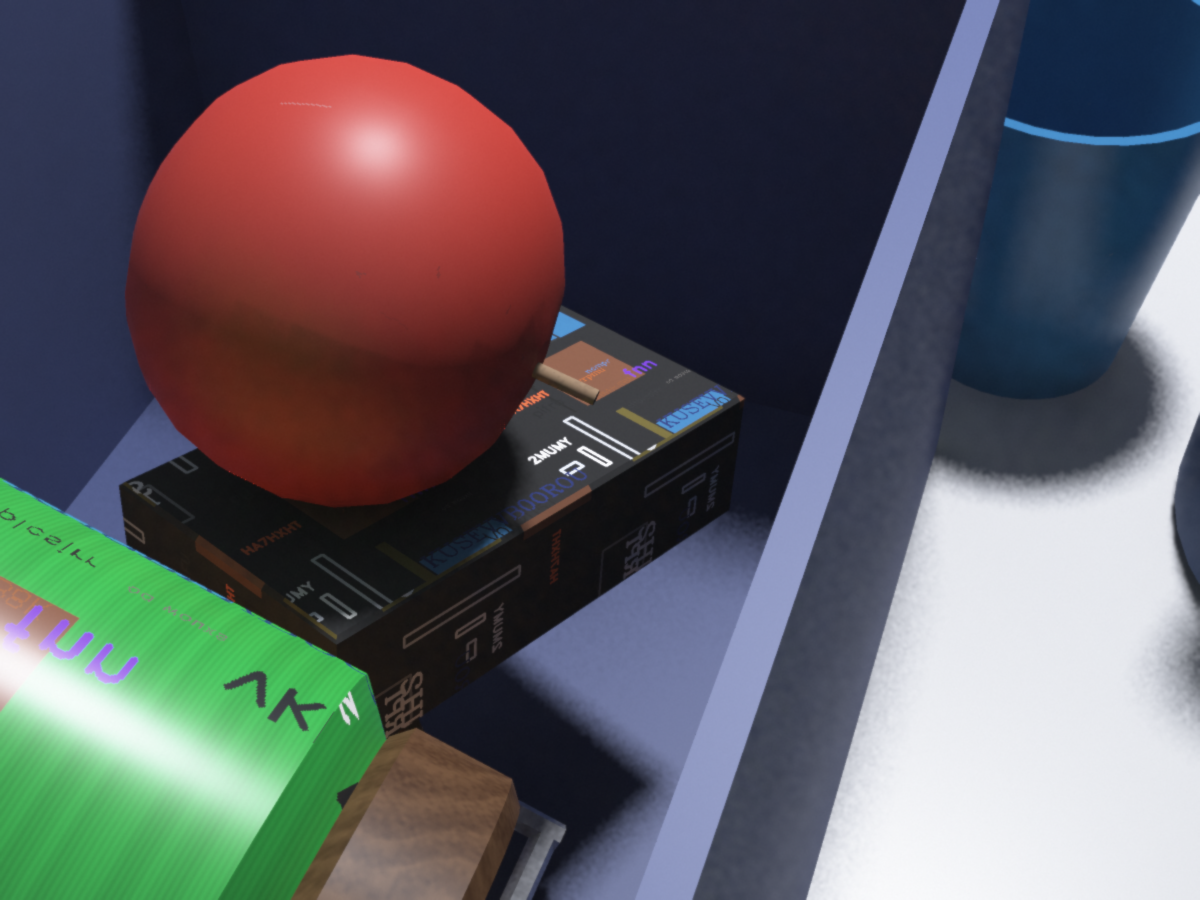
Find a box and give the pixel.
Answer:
(469, 534)

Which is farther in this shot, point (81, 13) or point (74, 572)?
point (81, 13)

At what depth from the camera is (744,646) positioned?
148mm

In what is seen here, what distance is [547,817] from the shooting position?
30.4 centimetres

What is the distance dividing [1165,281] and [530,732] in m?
0.23

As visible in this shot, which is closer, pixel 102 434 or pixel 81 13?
pixel 81 13

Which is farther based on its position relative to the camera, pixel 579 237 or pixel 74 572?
pixel 579 237

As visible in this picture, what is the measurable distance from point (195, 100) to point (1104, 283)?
0.23 metres

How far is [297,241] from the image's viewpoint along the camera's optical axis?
20.7 centimetres

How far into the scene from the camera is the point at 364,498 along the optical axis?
0.23 meters

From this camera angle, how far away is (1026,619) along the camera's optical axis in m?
0.36

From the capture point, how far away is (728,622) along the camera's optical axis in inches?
14.12

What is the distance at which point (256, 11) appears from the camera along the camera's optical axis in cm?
37.4

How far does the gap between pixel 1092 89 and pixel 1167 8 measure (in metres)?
0.03

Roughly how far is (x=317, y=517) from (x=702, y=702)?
0.12 m

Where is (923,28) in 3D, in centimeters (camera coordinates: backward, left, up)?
(-31.8, -6.5, 8.5)

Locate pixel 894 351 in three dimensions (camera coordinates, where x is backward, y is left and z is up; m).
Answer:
(-0.196, -0.037, 0.012)

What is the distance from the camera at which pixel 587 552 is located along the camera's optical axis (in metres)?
0.27
